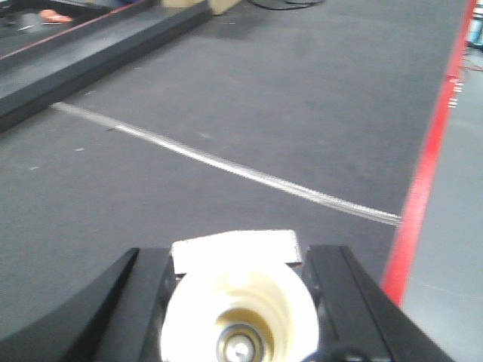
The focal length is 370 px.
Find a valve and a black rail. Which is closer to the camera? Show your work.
Valve: at (240, 302), depth ≈ 19.2 cm
Black rail: at (83, 60), depth ≈ 99.3 cm
Depths: 19.2 < 99.3
Answer: valve
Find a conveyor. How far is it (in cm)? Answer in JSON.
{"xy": [264, 98], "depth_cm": 94.9}
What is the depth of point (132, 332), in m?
0.086
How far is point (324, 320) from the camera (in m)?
0.093
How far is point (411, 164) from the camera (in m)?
0.733
